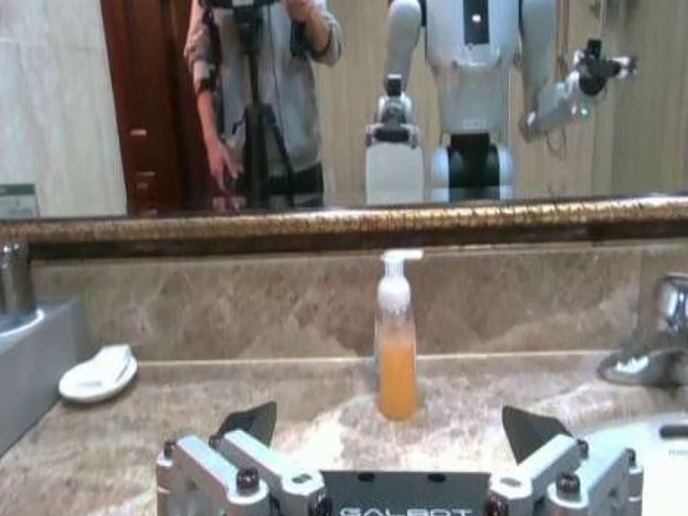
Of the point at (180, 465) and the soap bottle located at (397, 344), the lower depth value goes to the point at (180, 465).
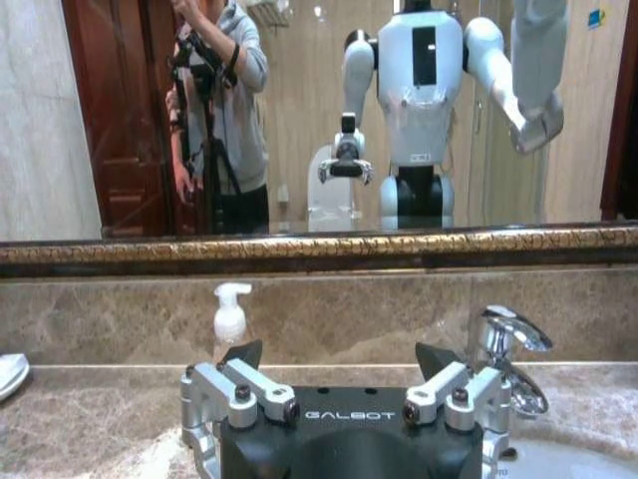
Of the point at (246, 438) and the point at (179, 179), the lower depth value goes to the point at (246, 438).
